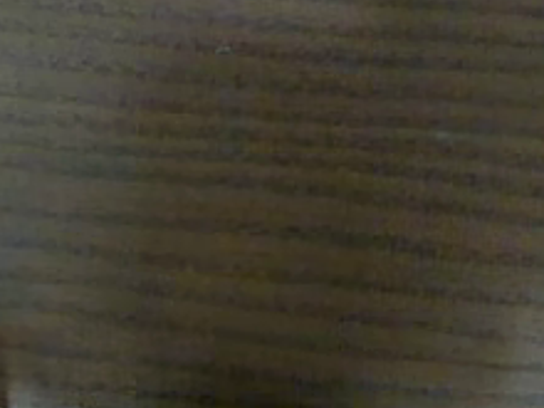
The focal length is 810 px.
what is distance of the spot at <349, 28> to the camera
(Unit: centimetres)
In this image, the depth of the spot at <349, 28> is roughly 10.6 centimetres.
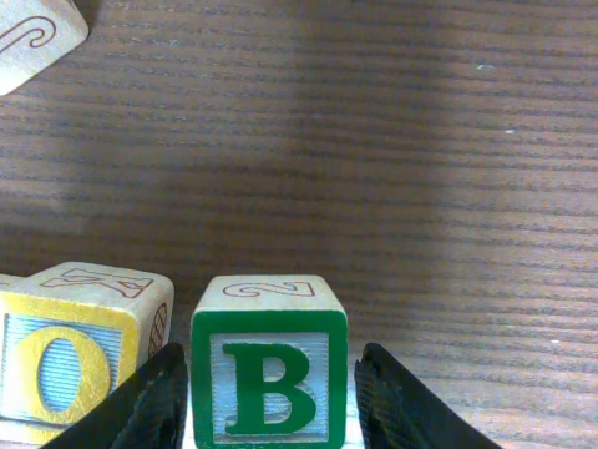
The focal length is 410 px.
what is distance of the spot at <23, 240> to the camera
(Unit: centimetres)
In this image, the depth of the spot at <23, 240> is roughly 10.0 centimetres.
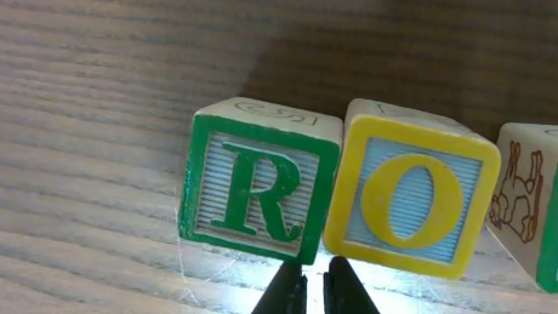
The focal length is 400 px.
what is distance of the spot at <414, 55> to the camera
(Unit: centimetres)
In this image, the depth of the spot at <414, 55> is roughly 9.7 centimetres.
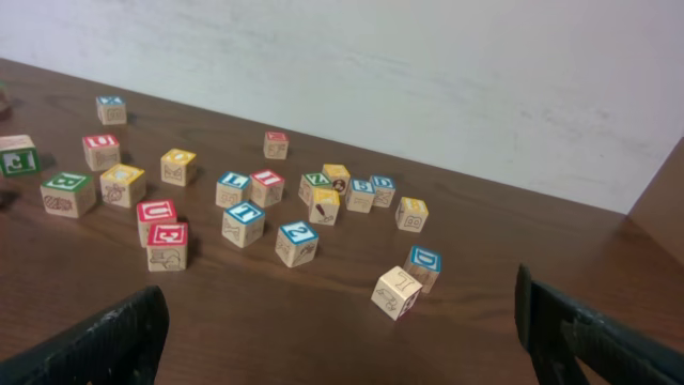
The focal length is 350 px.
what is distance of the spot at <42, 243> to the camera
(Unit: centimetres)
In this image, the depth of the spot at <42, 243> is roughly 29.5 centimetres.
